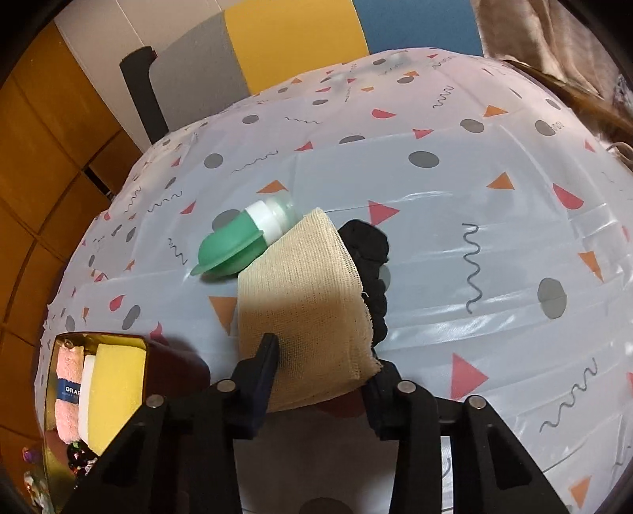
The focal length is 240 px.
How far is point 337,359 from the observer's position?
0.312 feet

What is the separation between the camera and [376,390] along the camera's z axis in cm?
8.1

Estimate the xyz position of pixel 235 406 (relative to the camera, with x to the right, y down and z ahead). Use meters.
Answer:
(-0.027, 0.045, 0.072)

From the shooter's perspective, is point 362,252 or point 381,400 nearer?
point 381,400

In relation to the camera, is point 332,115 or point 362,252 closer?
point 362,252

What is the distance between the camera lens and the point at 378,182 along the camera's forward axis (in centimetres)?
20.1

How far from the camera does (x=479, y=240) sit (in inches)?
5.74

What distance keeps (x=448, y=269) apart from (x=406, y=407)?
105 mm

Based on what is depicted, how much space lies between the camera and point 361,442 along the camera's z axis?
0.350 ft

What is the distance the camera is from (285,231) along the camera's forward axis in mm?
164

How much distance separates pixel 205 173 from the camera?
1.033 ft

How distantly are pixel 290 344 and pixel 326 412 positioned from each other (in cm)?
4.8

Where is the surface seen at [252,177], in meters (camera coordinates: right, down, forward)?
(-0.074, -0.117, 0.265)

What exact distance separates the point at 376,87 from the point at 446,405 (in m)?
0.451

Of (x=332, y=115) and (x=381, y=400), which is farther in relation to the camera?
(x=332, y=115)

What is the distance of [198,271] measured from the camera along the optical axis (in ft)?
0.531

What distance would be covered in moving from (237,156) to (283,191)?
0.508 ft

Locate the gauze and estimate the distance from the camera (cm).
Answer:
(305, 312), 11.5 cm
